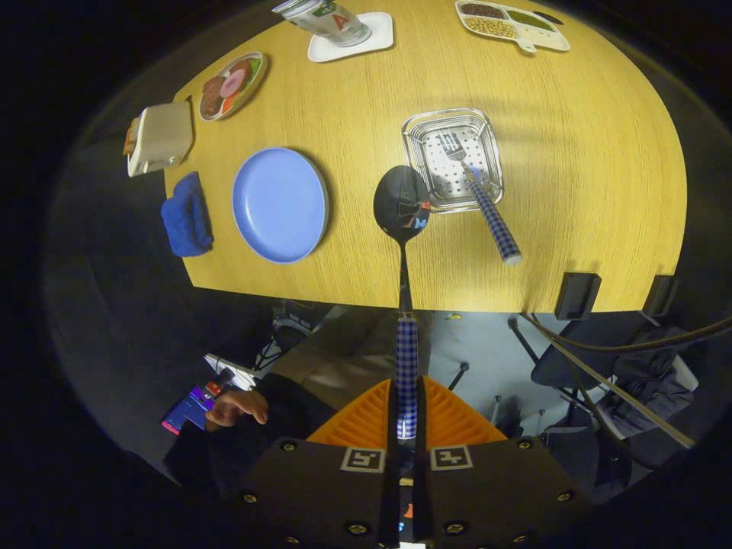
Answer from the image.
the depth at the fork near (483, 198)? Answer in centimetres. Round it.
17 centimetres
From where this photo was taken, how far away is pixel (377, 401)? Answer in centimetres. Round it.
11 centimetres
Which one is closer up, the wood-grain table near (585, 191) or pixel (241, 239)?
The wood-grain table near (585, 191)
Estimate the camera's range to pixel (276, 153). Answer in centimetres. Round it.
33 centimetres
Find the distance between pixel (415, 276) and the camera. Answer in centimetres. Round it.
36 centimetres
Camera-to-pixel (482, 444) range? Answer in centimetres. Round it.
6 centimetres
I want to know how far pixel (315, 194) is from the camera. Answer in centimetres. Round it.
35 centimetres
